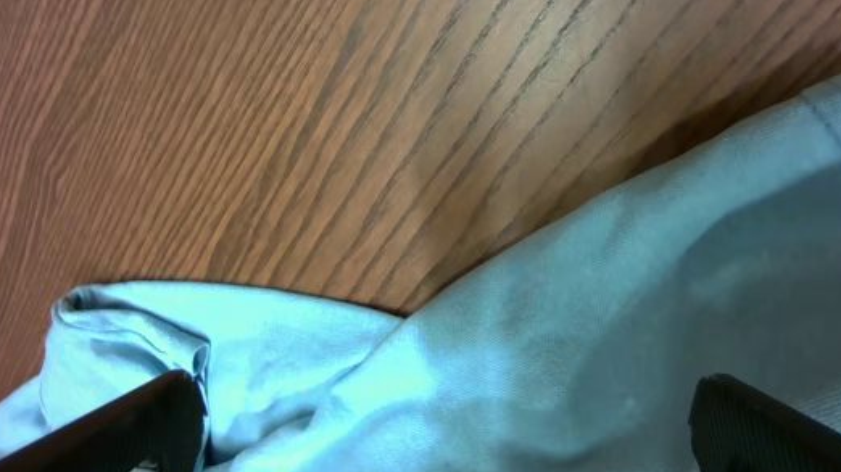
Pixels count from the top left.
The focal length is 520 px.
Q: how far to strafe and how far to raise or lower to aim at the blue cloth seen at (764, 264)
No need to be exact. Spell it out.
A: Eight centimetres to the right / zero centimetres up
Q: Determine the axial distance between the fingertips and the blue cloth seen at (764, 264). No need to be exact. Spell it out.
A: Five centimetres
